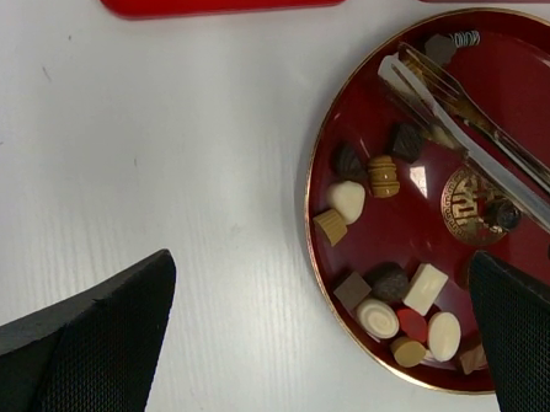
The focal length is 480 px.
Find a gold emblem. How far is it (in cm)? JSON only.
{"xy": [469, 193], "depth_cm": 39.3}
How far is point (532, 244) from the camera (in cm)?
41.0
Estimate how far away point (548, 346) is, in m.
0.098
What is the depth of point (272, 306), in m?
0.366
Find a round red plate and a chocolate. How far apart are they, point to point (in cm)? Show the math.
Round red plate: at (529, 74), depth: about 40.0 cm
Chocolate: at (389, 282), depth: about 36.5 cm
Offset across the image: about 20.7 cm
Depth offset = 40.0 - 36.5 = 3.5 cm
Distance = sqrt(offset across the image^2 + depth offset^2) = sqrt(20.7^2 + 3.5^2) = 21.0 cm
